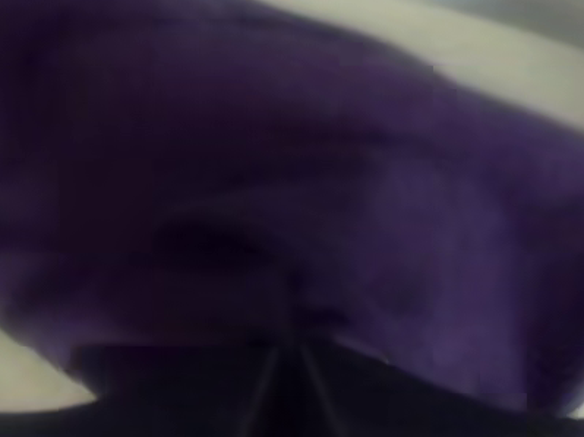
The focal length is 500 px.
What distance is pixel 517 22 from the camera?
15.96 inches

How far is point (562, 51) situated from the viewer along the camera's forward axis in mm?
276

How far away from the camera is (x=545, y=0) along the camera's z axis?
0.375 metres

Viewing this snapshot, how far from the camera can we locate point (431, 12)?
0.295 metres

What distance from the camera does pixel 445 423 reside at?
4.9 centimetres

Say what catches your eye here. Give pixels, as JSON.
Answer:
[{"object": "shirt", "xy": [177, 141]}]

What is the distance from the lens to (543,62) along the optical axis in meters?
0.271

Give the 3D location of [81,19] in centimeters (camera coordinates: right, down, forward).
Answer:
(-9.3, -8.7, 19.5)

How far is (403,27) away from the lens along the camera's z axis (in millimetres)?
286

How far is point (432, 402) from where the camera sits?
5.6cm
